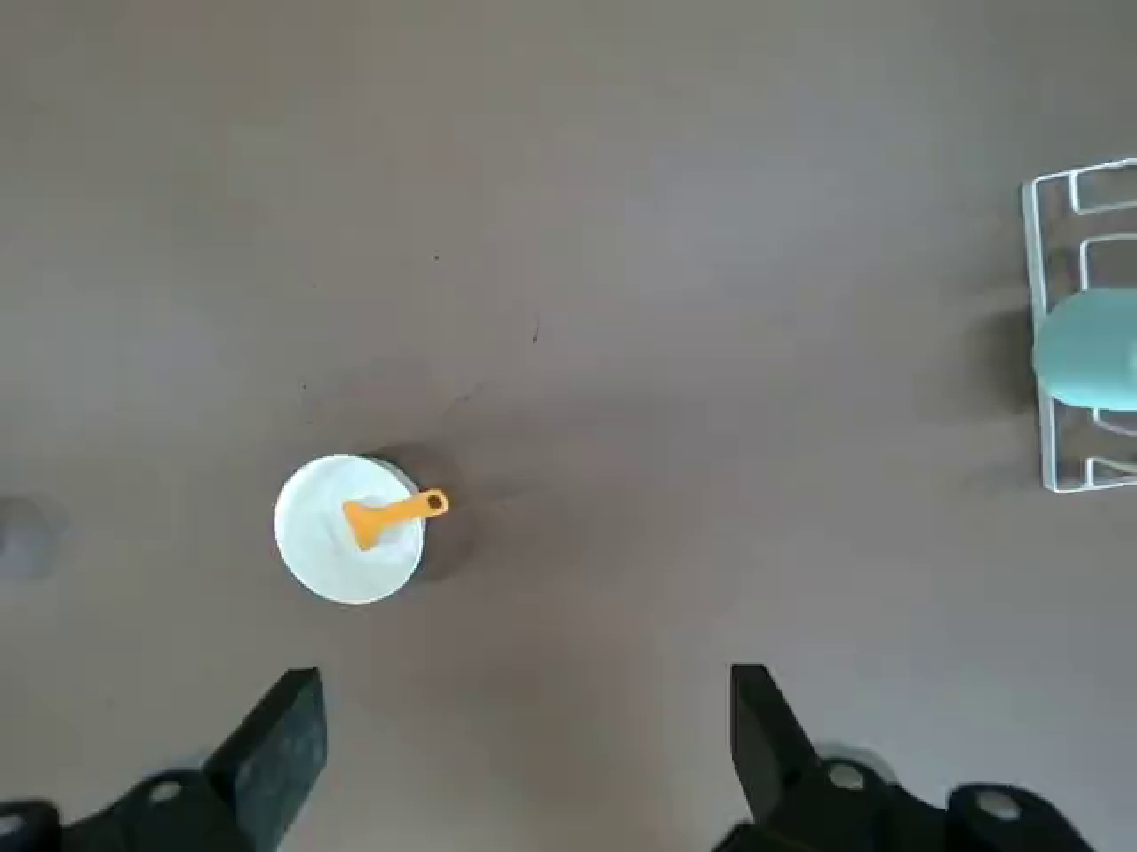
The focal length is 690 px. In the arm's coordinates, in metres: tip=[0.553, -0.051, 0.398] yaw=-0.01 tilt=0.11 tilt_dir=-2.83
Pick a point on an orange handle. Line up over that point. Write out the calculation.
Orange handle: pixel (368, 522)
Going straight down, the gripper lands at: (614, 423)
Gap right in the picture ≈ -0.196 m
Gap up in the picture ≈ -0.079 m
Picture right, in the arm's axes = (cos(yaw), sin(yaw)) = (cos(-0.01), sin(-0.01)) = (1.000, -0.010)
Picture up, in the arm's axes = (-sin(yaw), cos(yaw)) = (0.010, 1.000)
Move = gap right × picture right + gap up × picture up = -0.196 × (1.000, -0.010) + (-0.079) × (0.010, 1.000) = (-0.197, -0.077) m
Goal = tip + move = (0.553, -0.051) + (-0.197, -0.077) = (0.356, -0.128) m
Length of the move = √((-0.197)² + (-0.077)²) = 0.212 m
Lined up already (within 0.02 m)? 0.212 ≥ 0.02, so no
